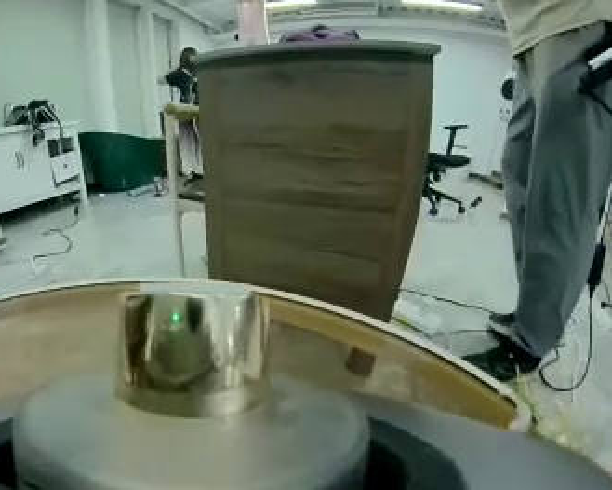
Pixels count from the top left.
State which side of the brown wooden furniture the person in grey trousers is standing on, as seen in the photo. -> The right side
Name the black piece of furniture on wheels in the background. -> An office chair
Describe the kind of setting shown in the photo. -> An indoor room with white walls
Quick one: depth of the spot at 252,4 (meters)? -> 0.52 m
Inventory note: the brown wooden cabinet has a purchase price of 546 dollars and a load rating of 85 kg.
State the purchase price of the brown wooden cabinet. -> The purchase price of the brown wooden cabinet is 546 dollars.
